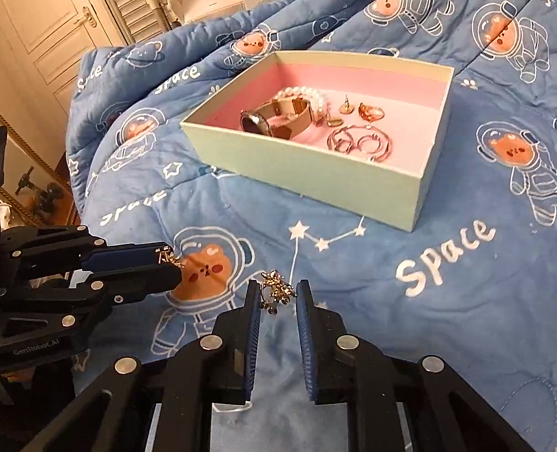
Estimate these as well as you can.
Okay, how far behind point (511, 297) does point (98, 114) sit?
8.5 in.
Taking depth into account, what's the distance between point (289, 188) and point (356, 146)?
2.7 in.
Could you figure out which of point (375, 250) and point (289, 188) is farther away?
Point (289, 188).
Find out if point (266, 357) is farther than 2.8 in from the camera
Yes.
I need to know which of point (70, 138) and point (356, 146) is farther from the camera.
Point (70, 138).
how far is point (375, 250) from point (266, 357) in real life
3.4 in.
